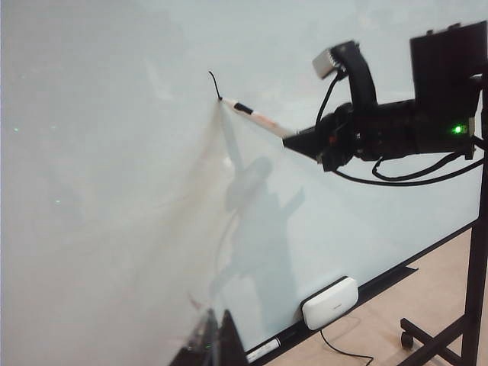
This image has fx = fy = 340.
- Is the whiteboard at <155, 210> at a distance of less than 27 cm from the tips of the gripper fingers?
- No.
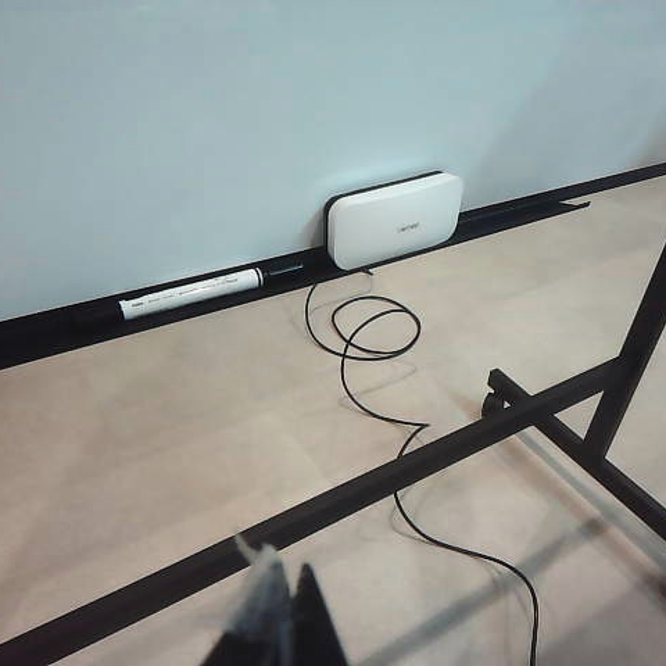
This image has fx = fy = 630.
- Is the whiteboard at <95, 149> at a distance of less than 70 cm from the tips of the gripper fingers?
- Yes.
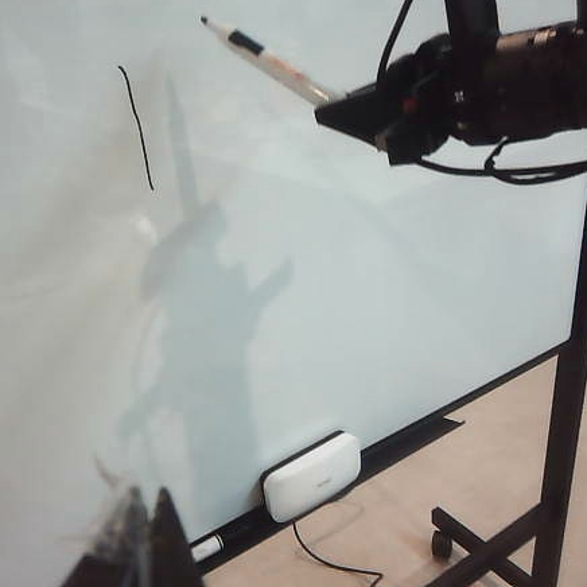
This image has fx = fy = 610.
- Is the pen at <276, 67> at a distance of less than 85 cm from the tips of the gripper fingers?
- Yes.
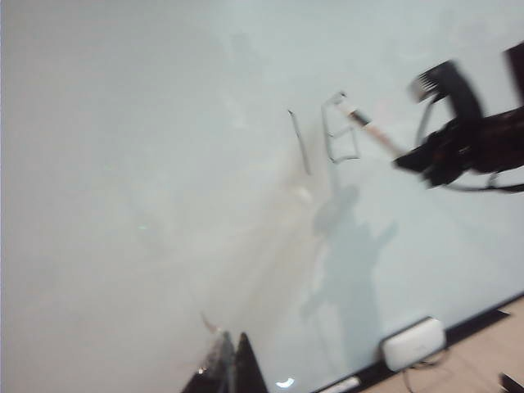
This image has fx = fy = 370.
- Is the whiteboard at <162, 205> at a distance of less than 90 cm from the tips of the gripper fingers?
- Yes.
